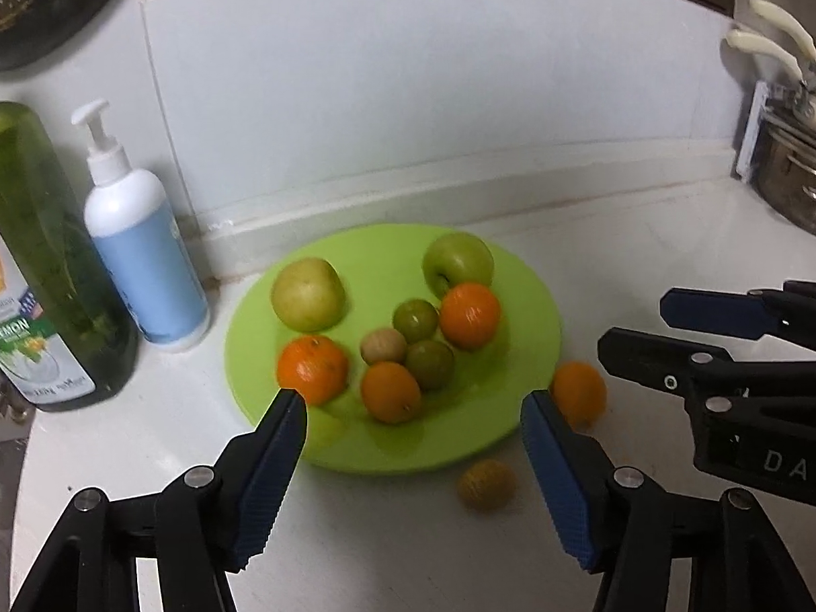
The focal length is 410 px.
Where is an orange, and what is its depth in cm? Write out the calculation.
Location: (468, 309)
Edges: (460, 349), (478, 284)
Apparent size = √((478 − 460)² + (349 − 284)²) = 67 px
Physical size ≈ 4.1 cm
Depth = focal length × physical size ÷ apparent size = 410 × 4.1 ÷ 67 = 25.1 cm
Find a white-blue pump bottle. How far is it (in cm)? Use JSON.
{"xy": [132, 226], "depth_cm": 20.5}
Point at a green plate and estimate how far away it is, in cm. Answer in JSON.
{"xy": [375, 260], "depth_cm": 33.0}
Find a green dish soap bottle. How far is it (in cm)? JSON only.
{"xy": [68, 333], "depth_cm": 19.6}
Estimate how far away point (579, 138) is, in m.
0.39
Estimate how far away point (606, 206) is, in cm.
41.3
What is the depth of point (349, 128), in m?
0.31
